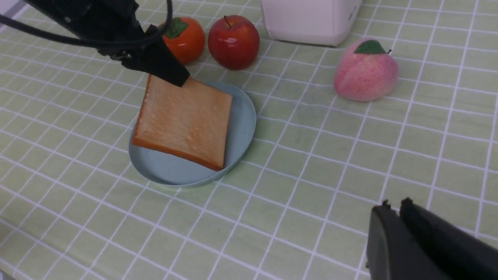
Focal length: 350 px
Q1. Turn this picture through a half turn: is the pink peach then on the right or left of it?
A1. Left.

Q2. With pixel columns counted from the left edge, is the pink peach's column minus the centre column positive or negative?
A2. Positive.

